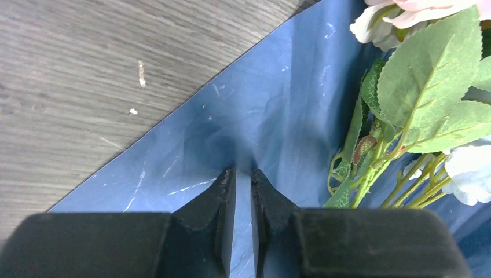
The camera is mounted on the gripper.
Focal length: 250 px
### How far apart sideways are the gripper tips and the bouquet, and in what direction? Answer in millimeters. Digits only. Use signs: + is right.
82

### How far apart sideways are the gripper tips and the blue paper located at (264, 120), and in what direction? Answer in millimeters. Digits only. Count right as positive.
13

### How much farther forward along the gripper's pointing direction is the blue paper than the fingertips? Answer in millimeters. Digits only.
12

